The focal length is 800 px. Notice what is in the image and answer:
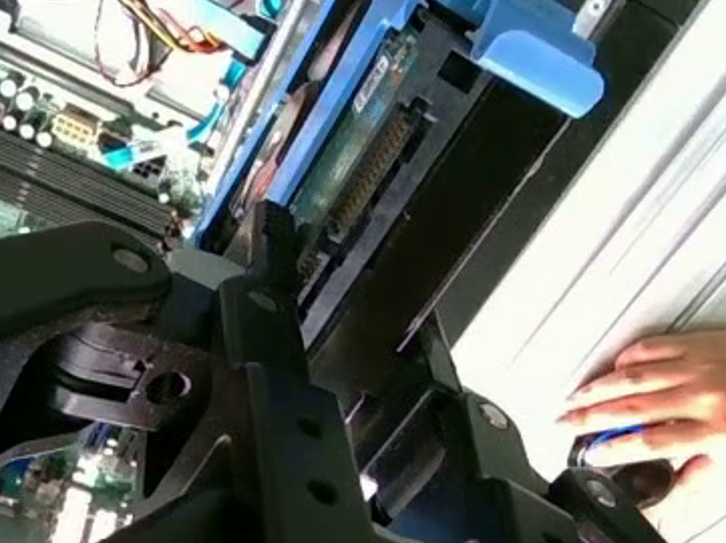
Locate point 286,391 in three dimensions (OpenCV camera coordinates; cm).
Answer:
(-0.9, 1.5, 9.5)

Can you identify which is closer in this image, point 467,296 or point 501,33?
point 501,33

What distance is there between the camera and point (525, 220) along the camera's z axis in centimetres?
27.3

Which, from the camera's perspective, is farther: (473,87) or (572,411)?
(572,411)

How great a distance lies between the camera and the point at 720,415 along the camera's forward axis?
468 mm

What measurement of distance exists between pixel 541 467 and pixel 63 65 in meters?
0.393

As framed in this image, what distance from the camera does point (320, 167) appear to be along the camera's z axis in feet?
0.514

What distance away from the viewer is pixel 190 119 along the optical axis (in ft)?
1.346

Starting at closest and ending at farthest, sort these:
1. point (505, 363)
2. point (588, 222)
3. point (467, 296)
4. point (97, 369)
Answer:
point (97, 369), point (467, 296), point (588, 222), point (505, 363)

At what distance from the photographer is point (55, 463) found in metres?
0.485

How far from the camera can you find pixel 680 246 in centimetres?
48.5

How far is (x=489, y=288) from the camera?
11.16 inches

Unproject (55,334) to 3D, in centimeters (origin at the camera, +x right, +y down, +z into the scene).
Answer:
(-3.7, 0.8, 9.4)

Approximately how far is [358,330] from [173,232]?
0.297 metres

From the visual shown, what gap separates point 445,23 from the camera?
13.5cm

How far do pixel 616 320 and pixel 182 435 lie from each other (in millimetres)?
432

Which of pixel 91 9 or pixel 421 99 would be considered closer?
pixel 421 99

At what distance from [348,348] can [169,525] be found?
70mm

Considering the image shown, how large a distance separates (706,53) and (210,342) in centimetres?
39.6

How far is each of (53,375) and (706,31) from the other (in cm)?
41.6

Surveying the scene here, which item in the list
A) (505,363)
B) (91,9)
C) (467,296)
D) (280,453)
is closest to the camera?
(280,453)

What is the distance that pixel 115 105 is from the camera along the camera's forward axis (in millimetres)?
400

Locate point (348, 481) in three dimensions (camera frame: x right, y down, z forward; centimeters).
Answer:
(-0.2, 2.3, 8.6)
